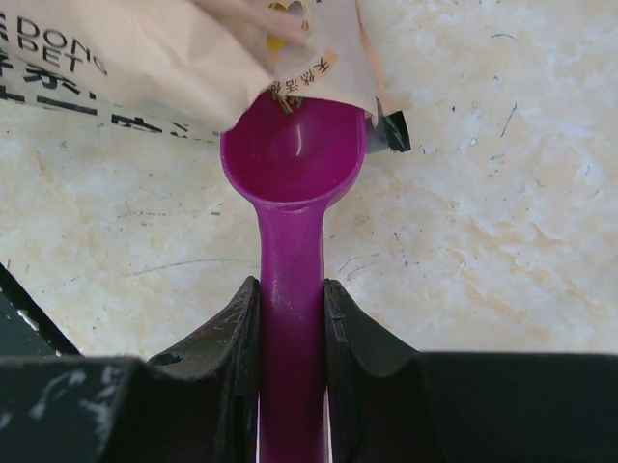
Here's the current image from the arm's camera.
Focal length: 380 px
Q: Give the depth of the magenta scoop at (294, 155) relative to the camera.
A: It's 17.0 centimetres away.
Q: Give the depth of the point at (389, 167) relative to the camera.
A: It's 25.5 centimetres away.
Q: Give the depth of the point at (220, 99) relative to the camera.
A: It's 13.7 centimetres away.
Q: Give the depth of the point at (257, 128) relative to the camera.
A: It's 16.7 centimetres away.
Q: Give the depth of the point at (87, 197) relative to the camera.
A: It's 25.1 centimetres away.
